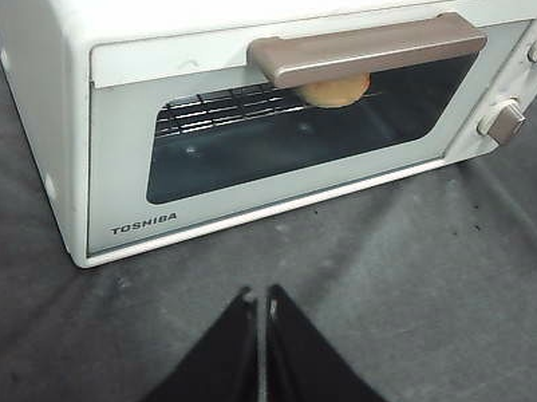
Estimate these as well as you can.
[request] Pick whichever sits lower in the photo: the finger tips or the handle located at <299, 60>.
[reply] The finger tips are lower in the photo.
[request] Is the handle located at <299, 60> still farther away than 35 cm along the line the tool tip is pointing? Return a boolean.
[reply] false
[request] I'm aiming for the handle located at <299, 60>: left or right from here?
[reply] My answer: right.
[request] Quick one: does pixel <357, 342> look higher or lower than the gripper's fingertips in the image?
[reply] In the image, pixel <357, 342> appears lower than the gripper's fingertips.
